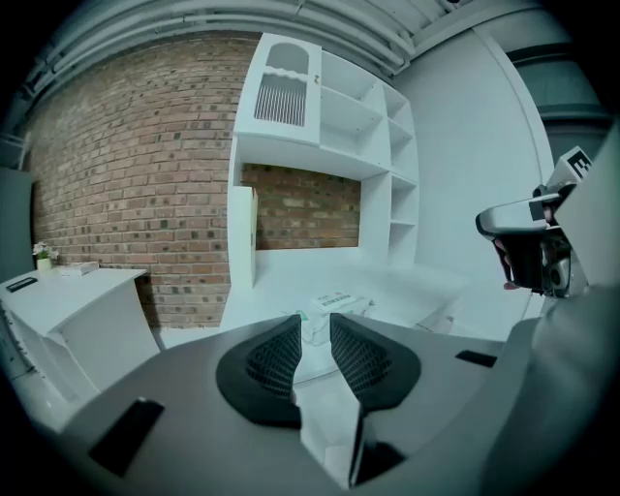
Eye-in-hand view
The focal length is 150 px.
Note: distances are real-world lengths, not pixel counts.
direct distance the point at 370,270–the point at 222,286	762 mm
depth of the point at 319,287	479 mm
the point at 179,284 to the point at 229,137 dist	806 mm
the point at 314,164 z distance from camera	637 mm
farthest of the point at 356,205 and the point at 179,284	the point at 356,205
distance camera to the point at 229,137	585 mm
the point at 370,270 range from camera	661 mm
